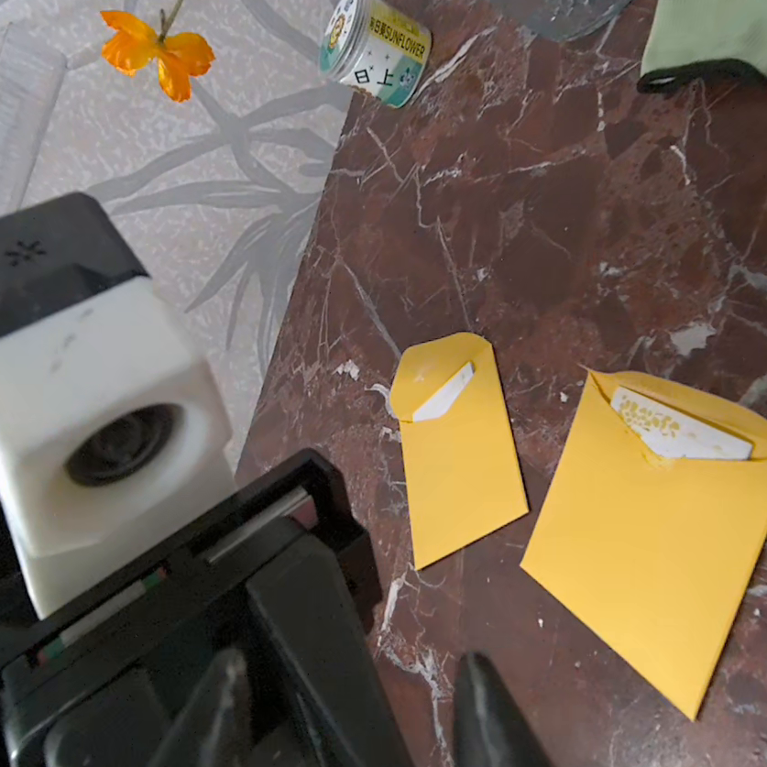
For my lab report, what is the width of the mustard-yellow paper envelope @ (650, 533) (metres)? ~0.104m
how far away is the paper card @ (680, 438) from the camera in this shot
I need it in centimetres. ~28.5cm
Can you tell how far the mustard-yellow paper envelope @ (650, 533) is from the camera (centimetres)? ~28.7cm
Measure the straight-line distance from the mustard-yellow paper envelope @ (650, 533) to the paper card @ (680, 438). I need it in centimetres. ~4.4cm
